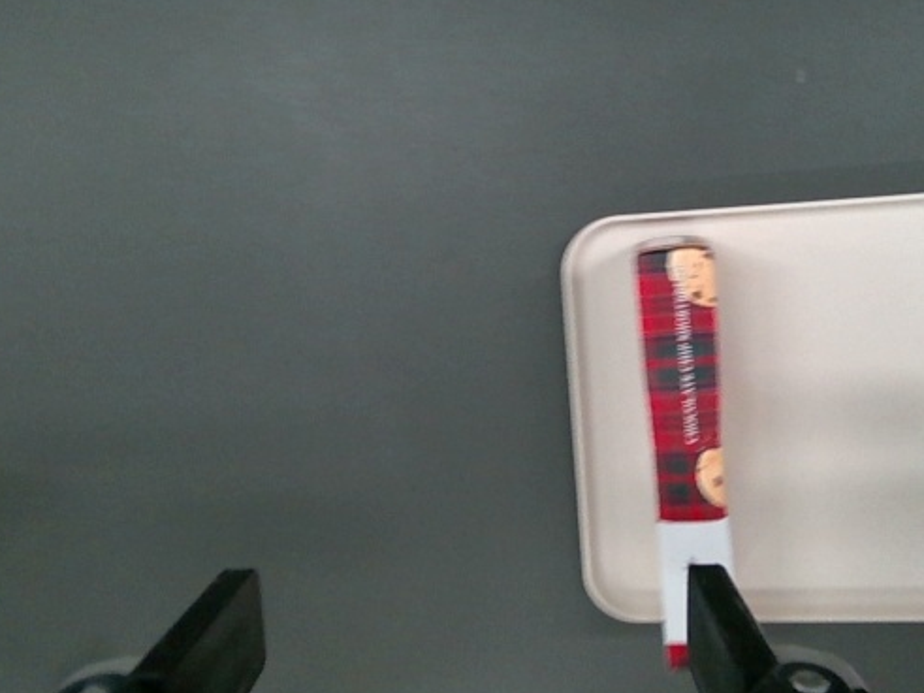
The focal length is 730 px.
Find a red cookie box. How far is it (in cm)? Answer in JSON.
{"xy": [680, 422], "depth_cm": 37.6}
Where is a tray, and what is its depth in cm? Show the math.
Pixel: (911, 403)
Endpoints: (837, 201), (868, 620)
Size in the image = √((868 − 837)² + (620 − 201)²) = 420 px
Physical size ≈ 25.6 cm
Distance = focal length × physical size ÷ size in the image = 730 × 25.6 ÷ 420 = 44.5 cm
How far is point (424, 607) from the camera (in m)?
0.491
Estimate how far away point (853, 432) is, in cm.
43.3
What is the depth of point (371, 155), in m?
0.445
